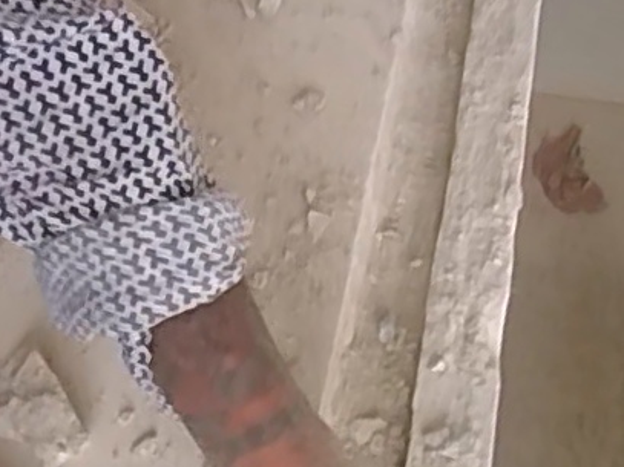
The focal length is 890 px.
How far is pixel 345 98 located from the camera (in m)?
0.621

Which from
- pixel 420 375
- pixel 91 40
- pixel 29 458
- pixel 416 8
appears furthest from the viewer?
pixel 416 8

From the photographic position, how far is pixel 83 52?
36.2cm

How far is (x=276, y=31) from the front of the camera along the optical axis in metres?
0.656

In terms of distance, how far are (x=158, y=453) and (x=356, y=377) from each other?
14.5 cm

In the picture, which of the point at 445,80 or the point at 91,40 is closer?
the point at 91,40

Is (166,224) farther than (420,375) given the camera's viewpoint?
No

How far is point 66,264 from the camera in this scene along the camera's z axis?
1.238ft

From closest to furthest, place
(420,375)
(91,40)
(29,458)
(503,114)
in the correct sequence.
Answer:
1. (91,40)
2. (29,458)
3. (420,375)
4. (503,114)

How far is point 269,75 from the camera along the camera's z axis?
0.637m

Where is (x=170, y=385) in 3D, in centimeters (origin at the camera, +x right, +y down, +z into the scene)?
(-5.9, 6.4, 38.9)

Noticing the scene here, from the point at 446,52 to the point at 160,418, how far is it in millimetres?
378

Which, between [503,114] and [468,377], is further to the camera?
[503,114]

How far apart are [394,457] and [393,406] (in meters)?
0.032

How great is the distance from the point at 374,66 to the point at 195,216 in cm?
30.5

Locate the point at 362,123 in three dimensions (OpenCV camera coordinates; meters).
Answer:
(0.035, -0.076, 0.610)

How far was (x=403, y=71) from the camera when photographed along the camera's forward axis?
675mm

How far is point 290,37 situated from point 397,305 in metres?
0.211

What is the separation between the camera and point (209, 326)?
0.378 metres

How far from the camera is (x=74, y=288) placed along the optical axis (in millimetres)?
378

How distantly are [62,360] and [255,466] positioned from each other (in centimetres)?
19.8

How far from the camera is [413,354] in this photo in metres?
0.590

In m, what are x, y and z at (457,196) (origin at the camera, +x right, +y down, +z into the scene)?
(0.102, -0.026, 0.620)
